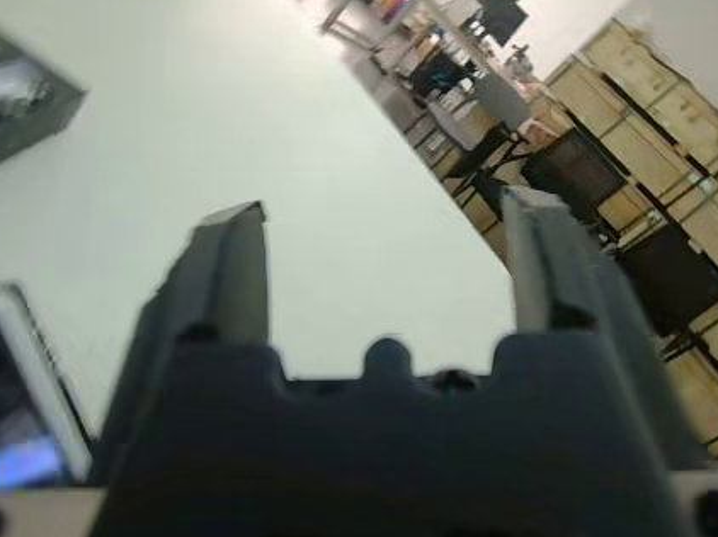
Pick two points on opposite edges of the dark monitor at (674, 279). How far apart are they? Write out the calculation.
Actual size ≈ 45.2 cm
Edge pixels: (647, 236), (697, 315)
Apparent size = √((697 - 647)² + (315 - 236)²) = 93 px
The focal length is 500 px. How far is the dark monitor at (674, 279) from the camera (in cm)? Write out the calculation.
Distance = focal length · actual size / apparent size = 500 · 45.2 / 93 = 243.0 cm
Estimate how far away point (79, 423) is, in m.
0.158
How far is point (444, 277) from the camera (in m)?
0.500
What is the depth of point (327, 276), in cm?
35.7
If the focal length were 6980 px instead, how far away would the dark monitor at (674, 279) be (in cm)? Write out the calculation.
Distance = focal length · actual size / apparent size = 6980 · 45.2 / 93 = 3392.4 cm
